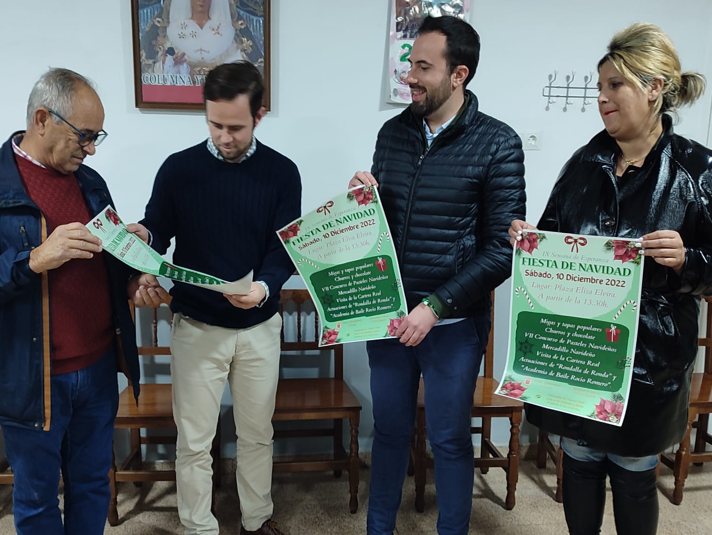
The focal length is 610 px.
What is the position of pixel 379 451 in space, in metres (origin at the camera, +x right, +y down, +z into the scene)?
(0.07, 0.58, 1.90)

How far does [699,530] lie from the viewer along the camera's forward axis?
2.29 m

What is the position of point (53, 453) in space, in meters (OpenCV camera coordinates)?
(-0.77, 0.47, 1.49)

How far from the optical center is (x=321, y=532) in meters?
2.19

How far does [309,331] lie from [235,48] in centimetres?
119

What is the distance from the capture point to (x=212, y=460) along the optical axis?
7.09 feet

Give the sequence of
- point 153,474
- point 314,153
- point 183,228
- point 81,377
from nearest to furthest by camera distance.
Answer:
point 81,377 → point 183,228 → point 153,474 → point 314,153

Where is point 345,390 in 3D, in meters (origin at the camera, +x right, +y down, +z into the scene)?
(-0.04, 0.50, 2.43)

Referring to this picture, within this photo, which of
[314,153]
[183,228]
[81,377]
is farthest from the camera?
[314,153]

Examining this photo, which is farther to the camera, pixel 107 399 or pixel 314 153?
pixel 314 153

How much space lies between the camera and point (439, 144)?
170 cm

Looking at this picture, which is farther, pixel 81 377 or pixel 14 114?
pixel 14 114

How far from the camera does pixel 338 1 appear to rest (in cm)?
249

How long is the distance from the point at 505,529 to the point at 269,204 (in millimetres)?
1484

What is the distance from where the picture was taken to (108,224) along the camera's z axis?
138 centimetres

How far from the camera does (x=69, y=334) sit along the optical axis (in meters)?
1.48

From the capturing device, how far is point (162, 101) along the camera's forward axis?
7.94 ft

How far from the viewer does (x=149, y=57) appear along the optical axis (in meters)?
2.40

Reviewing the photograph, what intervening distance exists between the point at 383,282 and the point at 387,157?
37 cm

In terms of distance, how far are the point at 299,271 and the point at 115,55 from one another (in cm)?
131

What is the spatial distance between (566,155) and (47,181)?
214cm

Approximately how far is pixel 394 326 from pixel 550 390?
1.44 feet

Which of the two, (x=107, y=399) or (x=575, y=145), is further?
(x=575, y=145)
